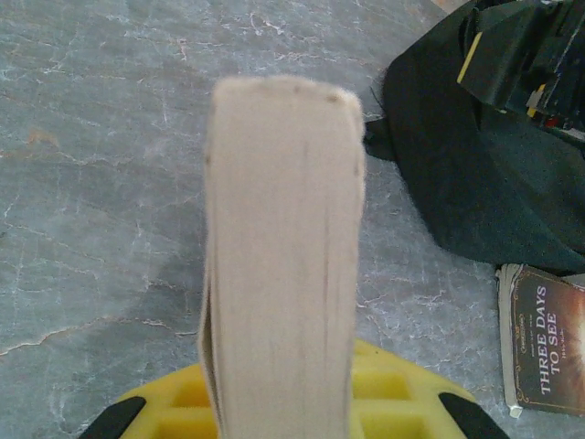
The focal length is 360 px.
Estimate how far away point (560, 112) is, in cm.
21.0
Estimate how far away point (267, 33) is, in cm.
36.1
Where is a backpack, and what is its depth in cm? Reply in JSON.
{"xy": [494, 182], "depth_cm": 30.7}
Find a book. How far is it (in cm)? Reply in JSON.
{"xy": [285, 164], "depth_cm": 4.4}
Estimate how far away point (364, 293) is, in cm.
32.1
